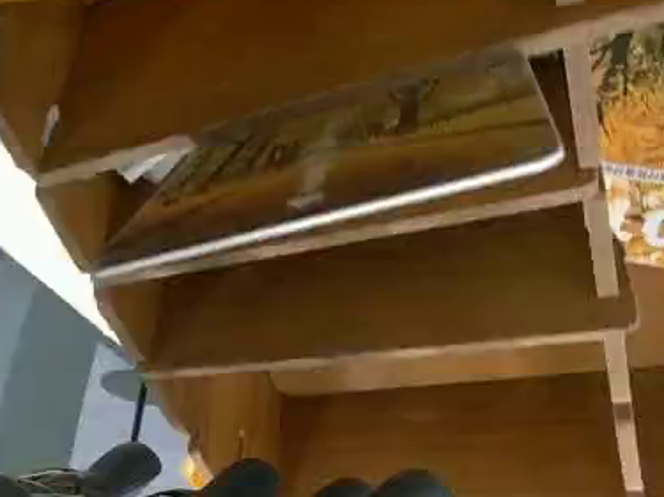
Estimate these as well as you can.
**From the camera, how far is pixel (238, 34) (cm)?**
14.2 cm

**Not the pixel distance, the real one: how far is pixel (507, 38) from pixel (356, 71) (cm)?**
2.2 cm

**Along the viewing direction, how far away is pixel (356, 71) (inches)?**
4.8 in

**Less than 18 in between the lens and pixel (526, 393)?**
yes

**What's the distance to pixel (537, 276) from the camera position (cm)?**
14.9 cm

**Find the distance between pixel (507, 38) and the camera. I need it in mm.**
114 mm

